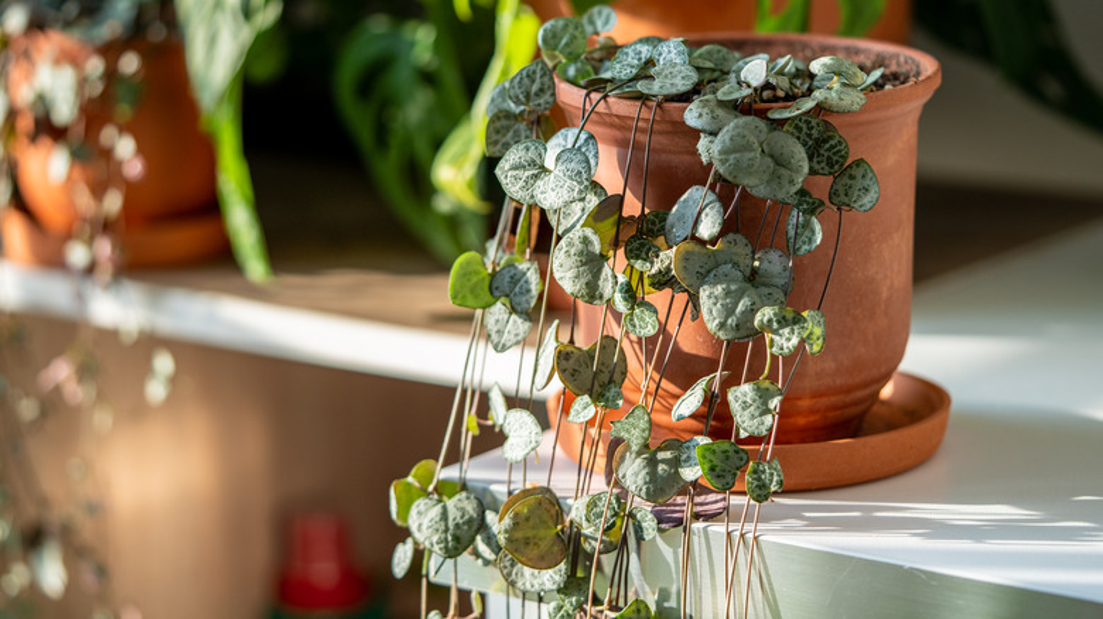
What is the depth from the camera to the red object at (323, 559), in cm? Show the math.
Edges: (323, 512), (323, 617)
Actual size parallel to the image plane ≈ 5.6 cm
Size in pixels = 617 - 512 = 105 px
Focal length ≈ 2660 px
Distance = focal length * actual size / size in pixels = 2660 * 5.6 / 105 = 141.9 cm
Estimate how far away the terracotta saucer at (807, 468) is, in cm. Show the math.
Edges: (564, 453), (949, 394)
Actual size parallel to the image plane ≈ 12.2 cm
Size in pixels = sqrt((949 - 564)^2 + (453 - 394)^2) = 389 px
Distance = focal length * actual size / size in pixels = 2660 * 12.2 / 389 = 83.4 cm
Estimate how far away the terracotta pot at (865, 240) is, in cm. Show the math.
Edges: (776, 35), (779, 442)
Actual size parallel to the image plane ≈ 12.6 cm
Size in pixels = sqrt((779 - 776)^2 + (442 - 35)^2) = 407 px
Distance = focal length * actual size / size in pixels = 2660 * 12.6 / 407 = 82.3 cm
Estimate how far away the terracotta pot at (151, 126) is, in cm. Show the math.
Edges: (10, 151), (213, 151)
Actual size parallel to the image plane ≈ 8.8 cm
Size in pixels = 213 - 10 = 203 px
Distance = focal length * actual size / size in pixels = 2660 * 8.8 / 203 = 115.3 cm
